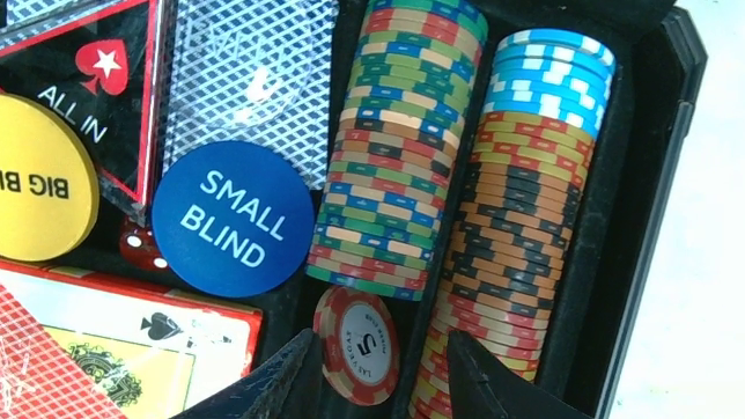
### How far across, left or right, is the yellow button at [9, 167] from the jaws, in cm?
10.6 centimeters to the left.

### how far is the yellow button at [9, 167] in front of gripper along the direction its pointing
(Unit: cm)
3.2 centimeters.

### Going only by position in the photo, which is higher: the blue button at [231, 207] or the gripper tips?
The blue button at [231, 207].

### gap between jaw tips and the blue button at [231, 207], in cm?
6.3 centimeters.

